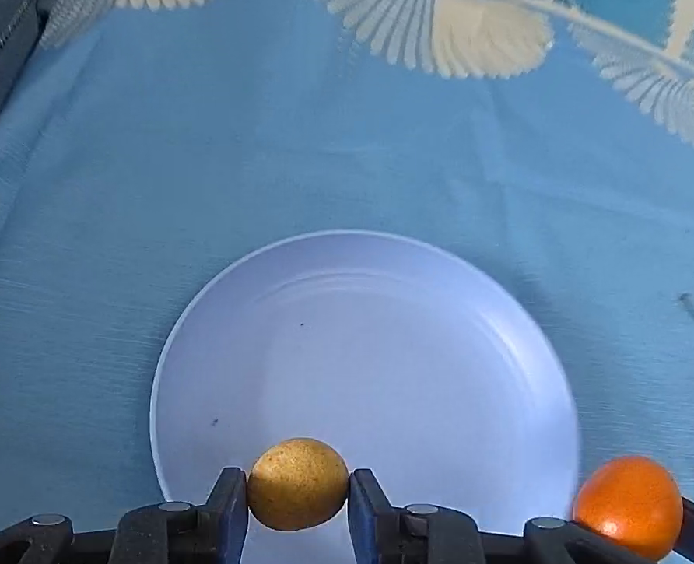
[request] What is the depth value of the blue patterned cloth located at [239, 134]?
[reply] ~35 centimeters
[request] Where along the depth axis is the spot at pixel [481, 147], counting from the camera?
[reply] ~38 centimeters
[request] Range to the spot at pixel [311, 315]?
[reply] ~28 centimeters
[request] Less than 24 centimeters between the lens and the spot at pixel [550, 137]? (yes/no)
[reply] no
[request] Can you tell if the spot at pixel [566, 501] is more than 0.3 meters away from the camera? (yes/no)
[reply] no
